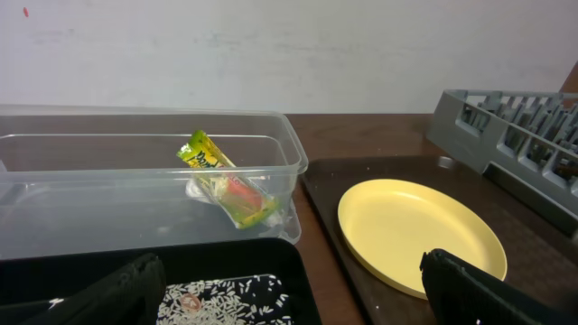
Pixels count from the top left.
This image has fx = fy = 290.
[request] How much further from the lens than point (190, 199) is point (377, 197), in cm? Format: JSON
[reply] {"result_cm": 13}
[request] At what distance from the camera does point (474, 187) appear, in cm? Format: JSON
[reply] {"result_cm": 46}
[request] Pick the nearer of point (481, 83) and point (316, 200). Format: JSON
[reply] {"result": "point (316, 200)"}
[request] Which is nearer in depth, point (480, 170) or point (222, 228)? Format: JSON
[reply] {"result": "point (222, 228)"}
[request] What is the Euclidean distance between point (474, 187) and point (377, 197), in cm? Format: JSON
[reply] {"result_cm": 19}
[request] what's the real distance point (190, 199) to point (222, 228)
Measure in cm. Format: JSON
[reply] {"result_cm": 5}
